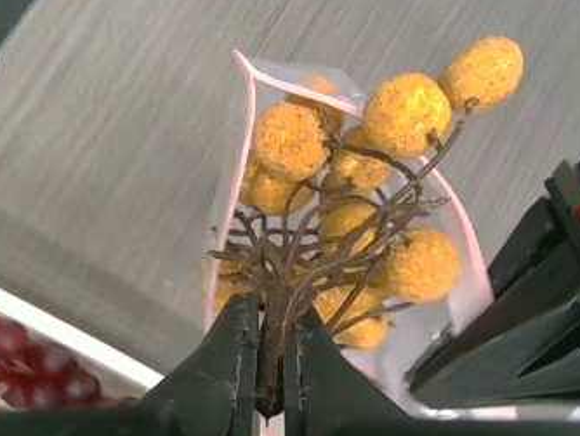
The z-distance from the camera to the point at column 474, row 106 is 18 cm.
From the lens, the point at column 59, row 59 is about 42 cm away.
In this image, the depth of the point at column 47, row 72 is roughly 42 cm.
